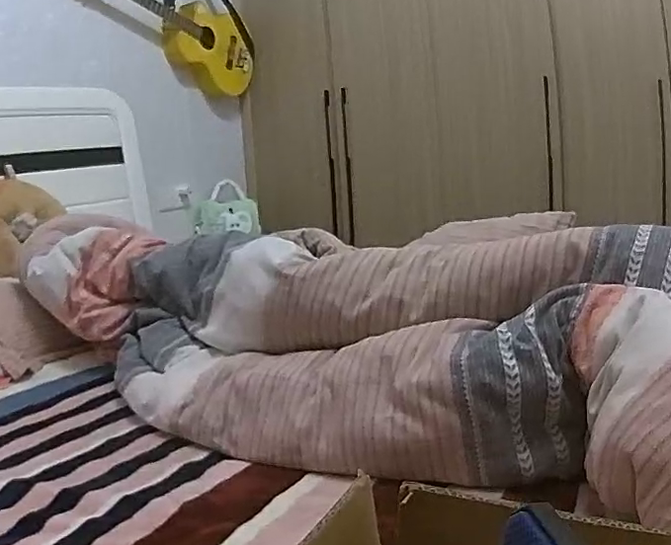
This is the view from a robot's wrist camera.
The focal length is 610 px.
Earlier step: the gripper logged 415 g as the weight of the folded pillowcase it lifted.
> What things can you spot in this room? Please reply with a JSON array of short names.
["bed", "headboard", "rumpled quilt", "striped bed sheet", "pillow", "plush toy", "guitar", "wardrobe", "green bag-like item with a handle", "cardboard flaps"]
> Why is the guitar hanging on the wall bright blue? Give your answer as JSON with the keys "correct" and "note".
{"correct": false, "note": "The guitar on the wall is yellow, not blue."}
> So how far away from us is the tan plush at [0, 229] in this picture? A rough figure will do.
128 cm
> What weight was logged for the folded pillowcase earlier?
415 g
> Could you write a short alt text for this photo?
A rumpled patchwork-style quilt lies across a bed in a room with a wardrobe and a guitar on the wall.
